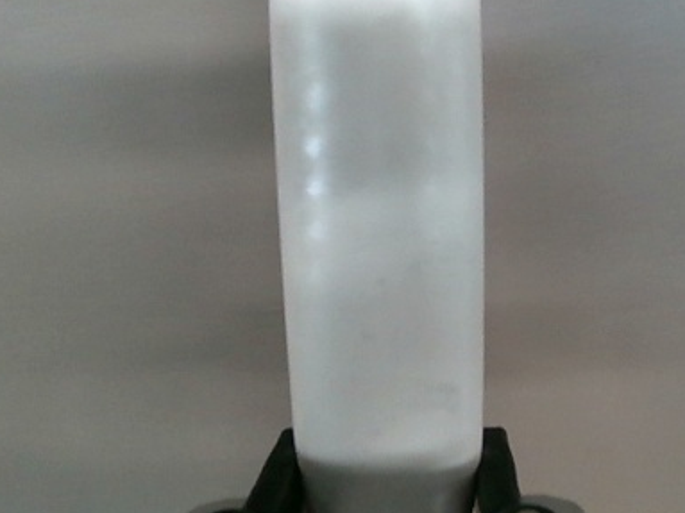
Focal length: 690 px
Which is nearer to the camera, would you say: the surface at (x=349, y=81) or the surface at (x=120, y=70)?
[A] the surface at (x=120, y=70)
[B] the surface at (x=349, y=81)
[B]
Which is nearer to the camera, would you say: the surface at (x=83, y=24) or the brush handle at pixel (x=380, y=138)?
[A] the brush handle at pixel (x=380, y=138)
[B] the surface at (x=83, y=24)
[A]
Which is nearer to the camera, would you say: the surface at (x=369, y=265) or the surface at (x=152, y=188)?
[A] the surface at (x=152, y=188)
[B] the surface at (x=369, y=265)
[B]
Tell me the distance from the viewpoint to the surface at (x=321, y=302).
[A] 13 cm
[B] 8 cm
[C] 22 cm
[A]
